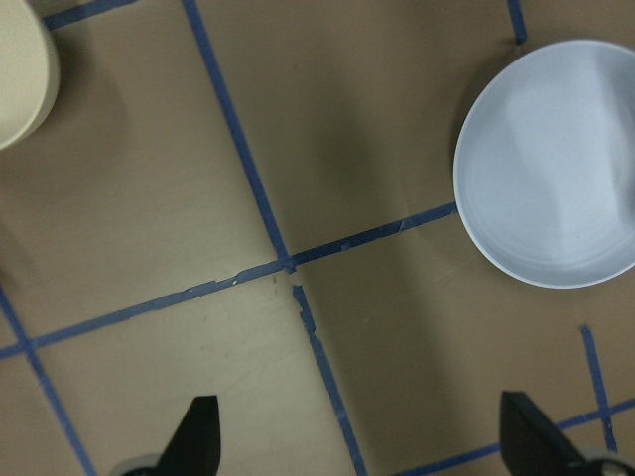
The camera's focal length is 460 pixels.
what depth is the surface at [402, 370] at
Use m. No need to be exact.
around 0.42 m
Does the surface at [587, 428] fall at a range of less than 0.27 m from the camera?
no
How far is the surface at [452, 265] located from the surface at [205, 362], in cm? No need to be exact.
around 24 cm
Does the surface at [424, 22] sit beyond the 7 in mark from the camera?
yes
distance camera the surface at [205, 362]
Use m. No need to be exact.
around 0.41 m
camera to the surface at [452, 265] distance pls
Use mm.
around 407 mm
